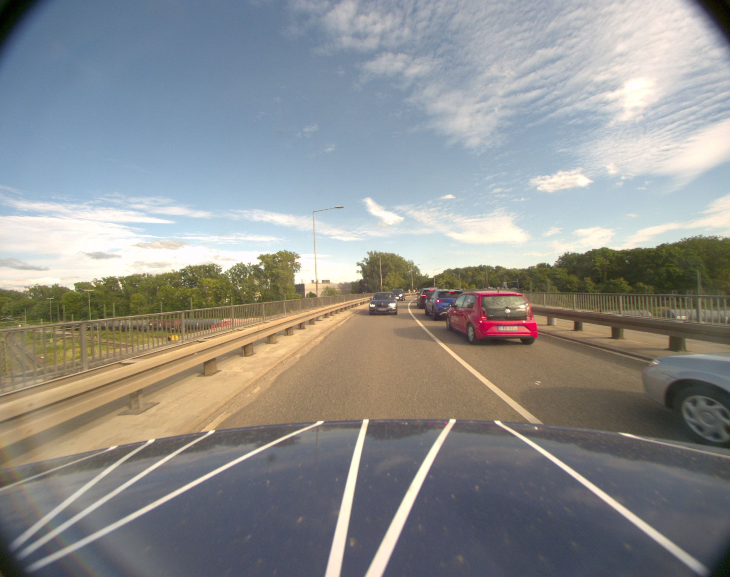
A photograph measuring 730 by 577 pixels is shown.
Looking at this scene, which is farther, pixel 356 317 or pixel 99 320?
pixel 99 320

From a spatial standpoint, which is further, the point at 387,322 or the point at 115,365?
the point at 387,322

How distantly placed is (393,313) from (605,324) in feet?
36.2

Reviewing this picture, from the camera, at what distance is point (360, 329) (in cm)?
1081

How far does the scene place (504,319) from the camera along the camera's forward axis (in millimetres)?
6524

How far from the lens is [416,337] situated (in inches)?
345

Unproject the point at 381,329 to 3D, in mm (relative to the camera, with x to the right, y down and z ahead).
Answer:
(626, 1596, 10700)

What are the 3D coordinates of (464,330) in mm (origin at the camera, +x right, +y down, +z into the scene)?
(2840, 1124, 7400)

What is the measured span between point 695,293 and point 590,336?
118 m

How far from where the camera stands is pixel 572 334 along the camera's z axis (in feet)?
27.2

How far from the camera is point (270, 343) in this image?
6938 millimetres

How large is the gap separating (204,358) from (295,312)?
40.8 feet

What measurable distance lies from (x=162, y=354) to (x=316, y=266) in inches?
601

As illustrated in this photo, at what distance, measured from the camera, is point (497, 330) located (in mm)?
6390

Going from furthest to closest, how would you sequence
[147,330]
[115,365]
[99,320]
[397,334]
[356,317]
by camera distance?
[99,320] → [356,317] → [397,334] → [147,330] → [115,365]

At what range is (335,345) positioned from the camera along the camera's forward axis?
25.8 feet

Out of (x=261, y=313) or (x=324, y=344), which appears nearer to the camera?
(x=324, y=344)

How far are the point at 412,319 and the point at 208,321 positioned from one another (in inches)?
371

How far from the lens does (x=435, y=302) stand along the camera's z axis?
1242 cm

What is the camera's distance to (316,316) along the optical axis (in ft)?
35.9

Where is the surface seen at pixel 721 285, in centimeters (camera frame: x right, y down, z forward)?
(10578, -184, 7632)

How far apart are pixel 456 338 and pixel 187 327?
8.47m

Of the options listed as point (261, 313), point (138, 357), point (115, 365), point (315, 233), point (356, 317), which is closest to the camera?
point (115, 365)
